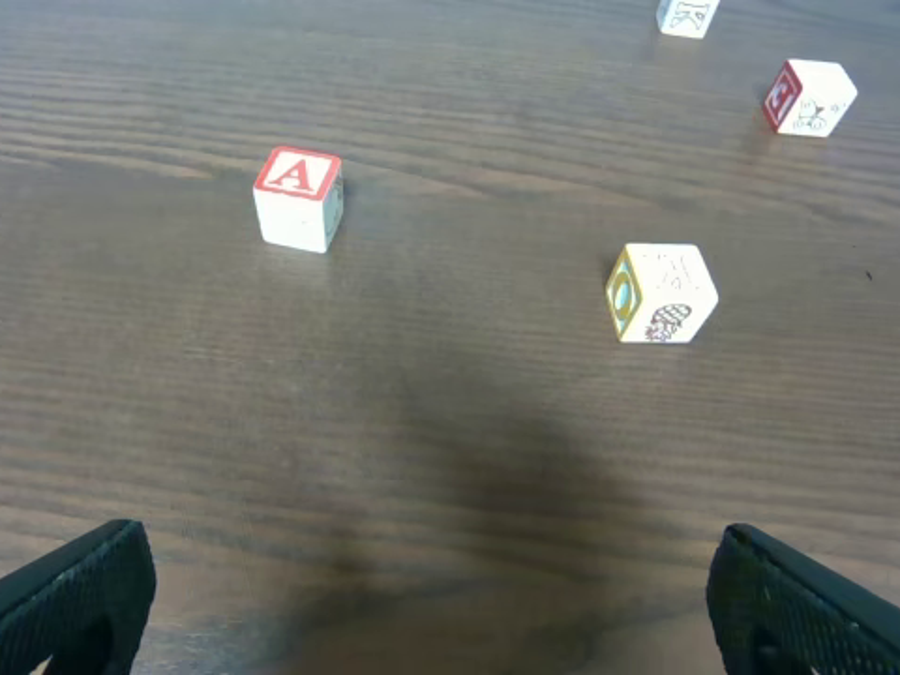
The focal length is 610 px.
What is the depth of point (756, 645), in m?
0.083
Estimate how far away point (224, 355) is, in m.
0.237
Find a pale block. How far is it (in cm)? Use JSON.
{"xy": [660, 293], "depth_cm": 23.0}
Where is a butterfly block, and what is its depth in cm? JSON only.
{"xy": [810, 96], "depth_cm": 32.7}
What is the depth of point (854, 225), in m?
0.306
